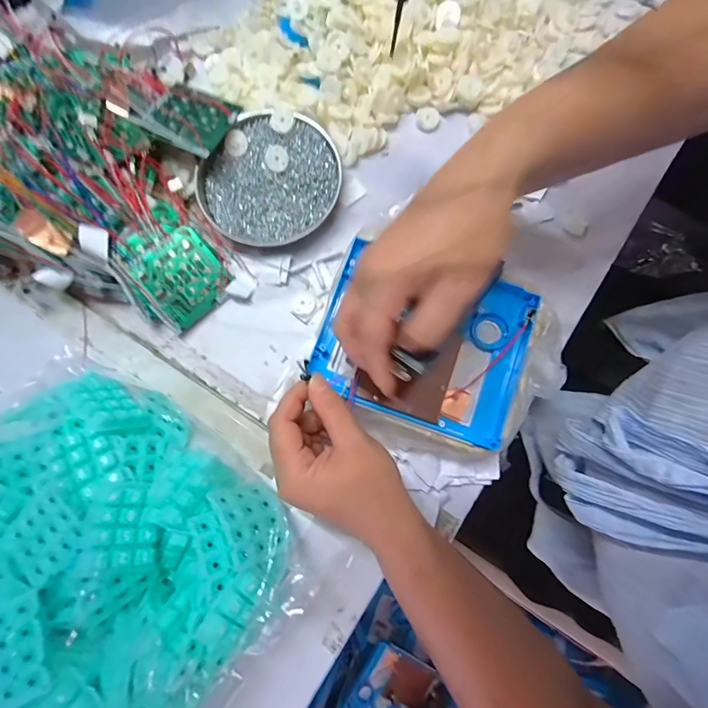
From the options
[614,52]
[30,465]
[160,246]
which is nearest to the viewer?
[614,52]

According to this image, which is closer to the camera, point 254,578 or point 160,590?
point 254,578

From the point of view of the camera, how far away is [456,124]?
381 millimetres

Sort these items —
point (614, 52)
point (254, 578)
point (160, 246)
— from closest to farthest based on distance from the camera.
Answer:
point (614, 52) < point (254, 578) < point (160, 246)

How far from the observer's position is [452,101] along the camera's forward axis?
14.95 inches

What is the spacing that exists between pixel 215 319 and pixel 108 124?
0.631 feet

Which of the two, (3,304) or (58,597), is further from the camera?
(3,304)

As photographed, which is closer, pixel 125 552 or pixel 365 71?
pixel 125 552

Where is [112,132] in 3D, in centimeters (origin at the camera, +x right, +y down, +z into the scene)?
(-21.5, -19.8, 33.8)

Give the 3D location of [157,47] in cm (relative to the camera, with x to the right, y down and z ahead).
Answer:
(-20.8, -32.5, 40.2)

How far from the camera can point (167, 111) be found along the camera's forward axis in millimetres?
353

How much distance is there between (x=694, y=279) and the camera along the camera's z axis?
27.91 inches

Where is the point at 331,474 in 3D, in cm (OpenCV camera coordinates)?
(-1.5, 7.9, 24.8)

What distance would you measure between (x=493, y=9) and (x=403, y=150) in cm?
16.2

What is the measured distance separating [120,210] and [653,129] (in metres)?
0.399

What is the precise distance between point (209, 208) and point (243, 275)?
0.075m

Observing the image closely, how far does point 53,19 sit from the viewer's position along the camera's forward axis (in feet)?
1.126

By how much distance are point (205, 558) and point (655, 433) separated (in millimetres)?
302

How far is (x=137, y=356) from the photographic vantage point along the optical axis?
0.346 metres

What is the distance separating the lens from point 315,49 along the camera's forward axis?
0.362m

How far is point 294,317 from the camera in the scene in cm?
35.9

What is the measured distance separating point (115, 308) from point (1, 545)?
20.7 cm

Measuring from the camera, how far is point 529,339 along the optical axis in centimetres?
30.9
